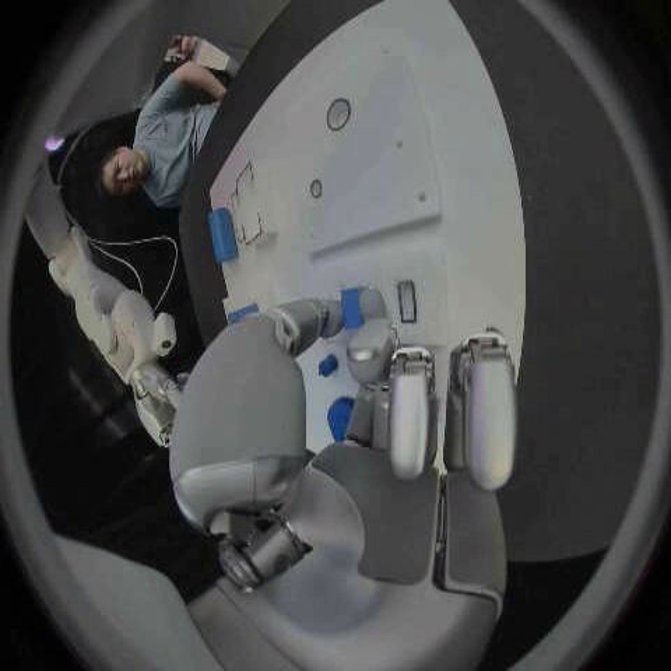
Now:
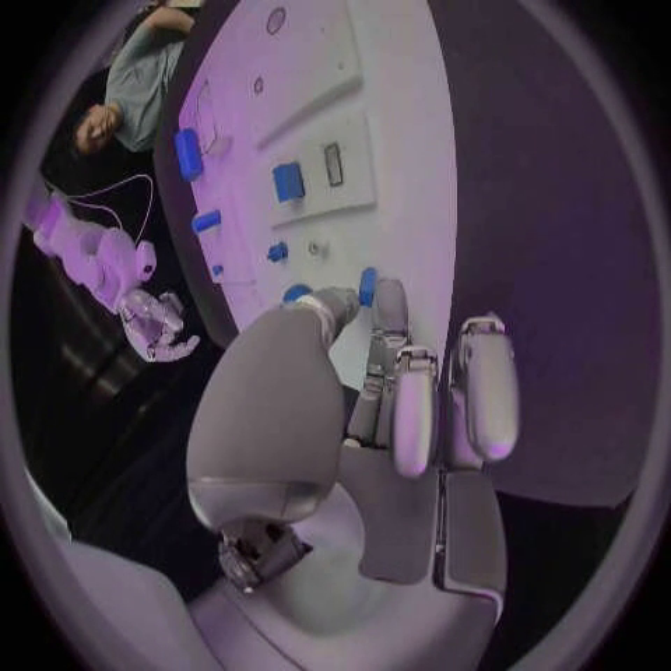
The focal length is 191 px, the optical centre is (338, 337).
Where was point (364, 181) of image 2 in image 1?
[438, 323]
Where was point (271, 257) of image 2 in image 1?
[322, 371]
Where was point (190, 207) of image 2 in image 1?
[220, 288]
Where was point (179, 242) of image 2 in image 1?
[201, 313]
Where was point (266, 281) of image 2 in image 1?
[307, 387]
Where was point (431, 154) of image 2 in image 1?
[501, 302]
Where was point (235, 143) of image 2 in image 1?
[282, 242]
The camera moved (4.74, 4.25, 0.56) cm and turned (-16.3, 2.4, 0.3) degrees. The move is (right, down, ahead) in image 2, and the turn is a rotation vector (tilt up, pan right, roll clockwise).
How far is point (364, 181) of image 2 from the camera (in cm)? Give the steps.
Same point in image 1: (438, 323)
Lens distortion: too large to triangulate
Estimated depth ≈ 11.3 cm
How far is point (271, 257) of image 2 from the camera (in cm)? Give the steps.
Same point in image 1: (322, 371)
Lens distortion: too large to triangulate
Estimated depth ≈ 18.8 cm
